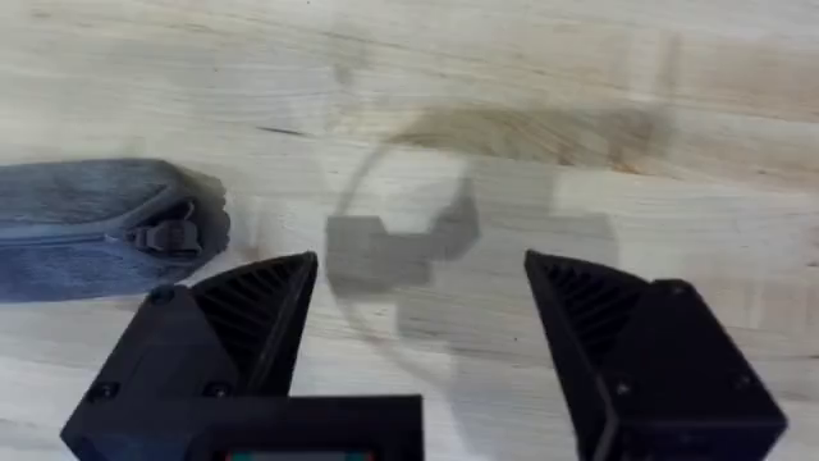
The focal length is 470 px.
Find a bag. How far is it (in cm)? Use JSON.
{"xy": [115, 226], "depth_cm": 26.2}
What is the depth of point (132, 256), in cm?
27.6
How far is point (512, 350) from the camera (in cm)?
31.8
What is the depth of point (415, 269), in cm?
31.5
